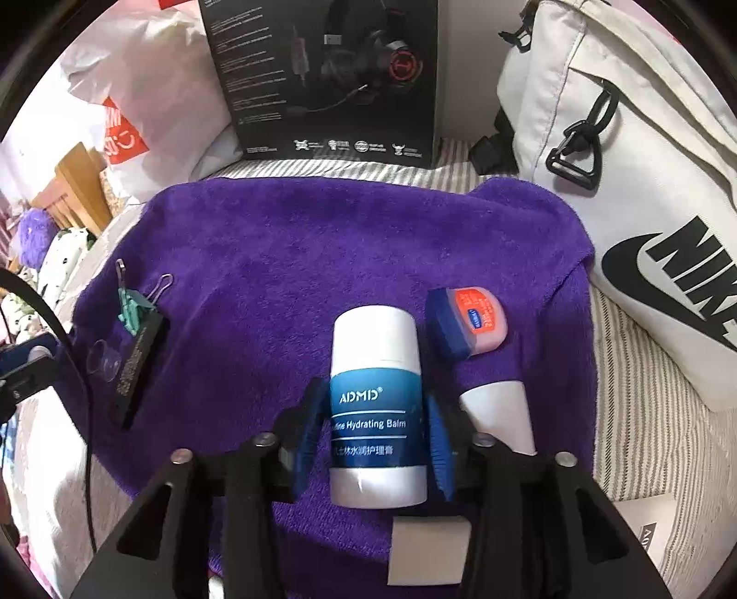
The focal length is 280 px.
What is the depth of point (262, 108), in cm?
20.6
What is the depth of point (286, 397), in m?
0.13
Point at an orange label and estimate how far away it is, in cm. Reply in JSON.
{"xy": [474, 306], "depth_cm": 12.6}
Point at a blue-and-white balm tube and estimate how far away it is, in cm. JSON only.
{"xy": [377, 443], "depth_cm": 8.4}
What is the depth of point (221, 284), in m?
0.17
